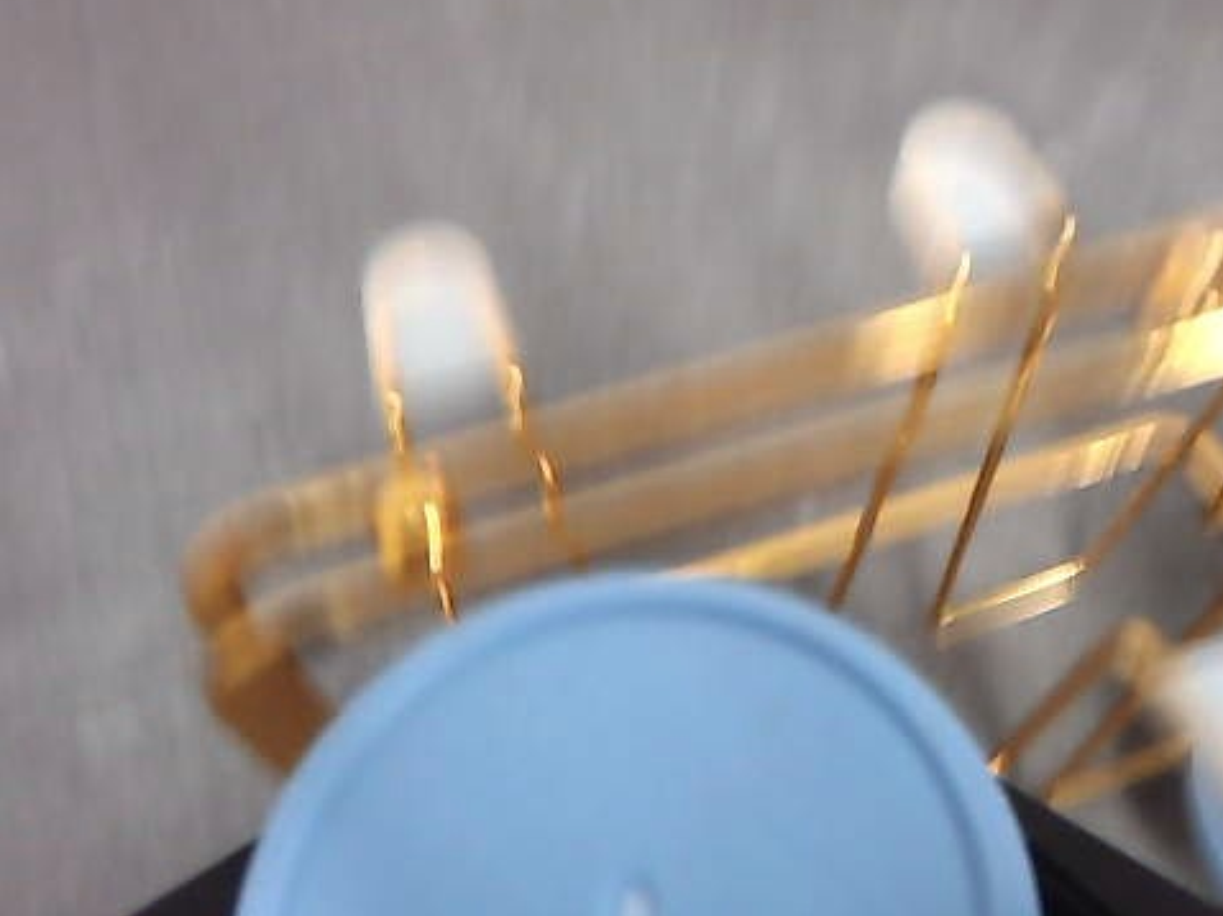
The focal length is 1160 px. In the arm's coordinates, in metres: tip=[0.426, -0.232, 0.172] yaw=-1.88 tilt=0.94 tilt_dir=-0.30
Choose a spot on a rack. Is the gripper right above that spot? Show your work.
Rack: pixel (804, 446)
Going straight down, the gripper lands at: (668, 809)
Gap right in the picture ≈ 0.037 m
Gap up in the picture ≈ 0.169 m
Picture right, in the arm's axes = (cos(yaw), sin(yaw)) = (cos(-1.88), sin(-1.88)) = (-0.304, -0.953)
Picture up, in the arm's axes = (-sin(yaw), cos(yaw)) = (0.953, -0.304)
Move = gap right × picture right + gap up × picture up = 0.037 × (-0.304, -0.953) + 0.169 × (0.953, -0.304) = (0.150, -0.087) m
Goal = tip + move = (0.426, -0.232) + (0.150, -0.087) = (0.576, -0.319) m
Length of the move = √(0.150² + (-0.087)²) = 0.173 m
Lined up (within 0.02 m)? 0.173 ≥ 0.02, so no
